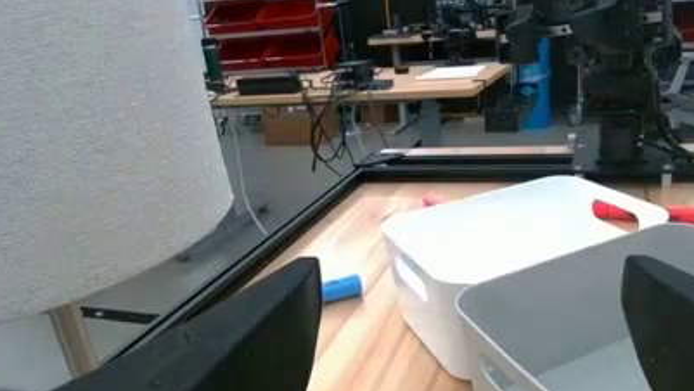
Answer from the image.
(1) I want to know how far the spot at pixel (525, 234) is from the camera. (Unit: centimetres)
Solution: About 49.3 centimetres from the camera.
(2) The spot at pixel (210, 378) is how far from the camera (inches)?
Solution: I'd say 2.6 inches.
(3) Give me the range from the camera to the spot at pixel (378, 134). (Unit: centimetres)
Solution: Roughly 324.8 centimetres.
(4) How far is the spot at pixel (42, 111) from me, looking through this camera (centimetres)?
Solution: Roughly 18.1 centimetres from the viewpoint.
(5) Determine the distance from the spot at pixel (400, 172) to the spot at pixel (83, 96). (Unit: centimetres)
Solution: roughly 65.6 centimetres
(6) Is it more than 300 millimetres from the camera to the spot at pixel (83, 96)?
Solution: No
